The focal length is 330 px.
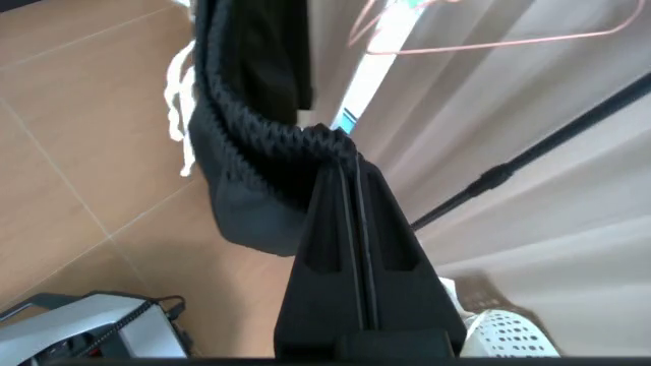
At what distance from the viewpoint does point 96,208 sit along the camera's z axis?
119.6 centimetres

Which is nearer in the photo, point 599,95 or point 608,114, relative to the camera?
point 608,114

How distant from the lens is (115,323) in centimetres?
84.3

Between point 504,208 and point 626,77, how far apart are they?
47.2cm

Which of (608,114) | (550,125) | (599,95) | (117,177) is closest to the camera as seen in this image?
(608,114)

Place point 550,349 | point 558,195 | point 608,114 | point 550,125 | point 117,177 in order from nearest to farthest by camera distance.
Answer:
1. point 608,114
2. point 550,125
3. point 558,195
4. point 550,349
5. point 117,177

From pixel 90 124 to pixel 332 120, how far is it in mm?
971

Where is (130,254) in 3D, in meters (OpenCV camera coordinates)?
(-0.671, 0.252, 1.162)

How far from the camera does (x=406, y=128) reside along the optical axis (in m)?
0.98

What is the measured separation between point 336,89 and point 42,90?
119.8cm

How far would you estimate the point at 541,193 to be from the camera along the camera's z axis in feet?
2.64

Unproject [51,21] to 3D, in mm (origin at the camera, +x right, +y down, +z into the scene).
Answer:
(-1202, -721, 1465)

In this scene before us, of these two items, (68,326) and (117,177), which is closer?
(68,326)

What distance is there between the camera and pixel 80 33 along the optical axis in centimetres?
148.1

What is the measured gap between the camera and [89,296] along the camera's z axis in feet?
2.85

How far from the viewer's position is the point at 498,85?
2.337 ft

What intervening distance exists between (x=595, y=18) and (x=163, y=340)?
113.6 cm

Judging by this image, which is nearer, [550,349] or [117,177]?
[550,349]

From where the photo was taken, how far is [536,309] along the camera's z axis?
101.9cm

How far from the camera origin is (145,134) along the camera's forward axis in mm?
1356

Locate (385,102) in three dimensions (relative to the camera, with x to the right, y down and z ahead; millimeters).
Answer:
(183, -233, 951)

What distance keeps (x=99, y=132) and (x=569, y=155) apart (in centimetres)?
155.5

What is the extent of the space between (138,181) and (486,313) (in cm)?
132.1
